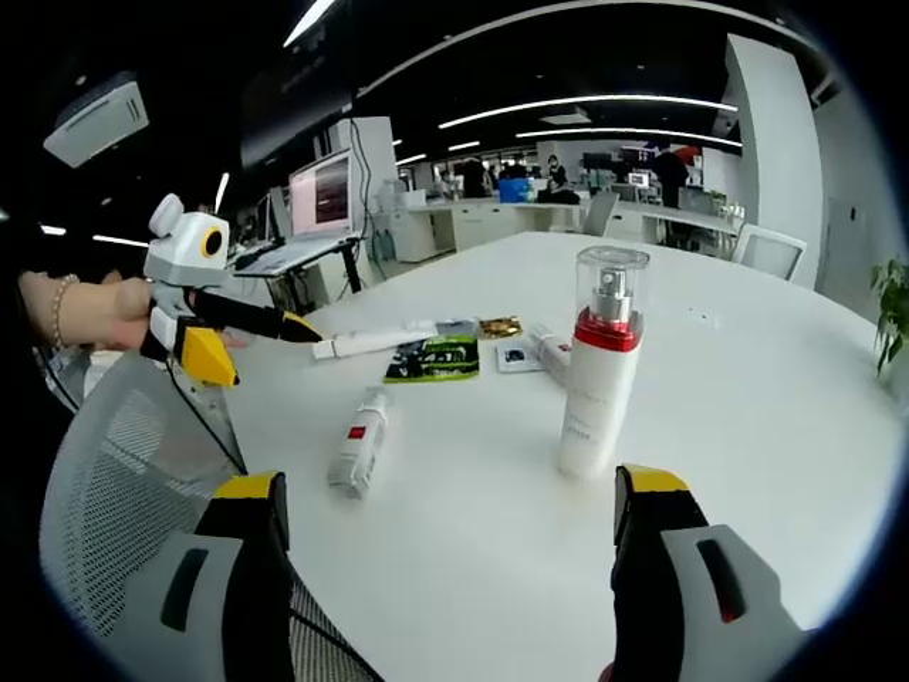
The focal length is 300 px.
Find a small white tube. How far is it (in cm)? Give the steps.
Position in the image: (355, 341)
Edge pixels: (312, 350), (437, 328)
Size in the image = √((437 - 312)² + (350 - 328)²) = 127 px
True size ≈ 19.2 cm
Depth = focal length × true size / size in the image = 300 × 19.2 / 127 = 45.4 cm
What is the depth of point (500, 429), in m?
0.269
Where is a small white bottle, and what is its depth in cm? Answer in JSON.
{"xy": [611, 318], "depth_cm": 14.5}
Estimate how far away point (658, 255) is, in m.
0.709
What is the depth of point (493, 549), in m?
0.167
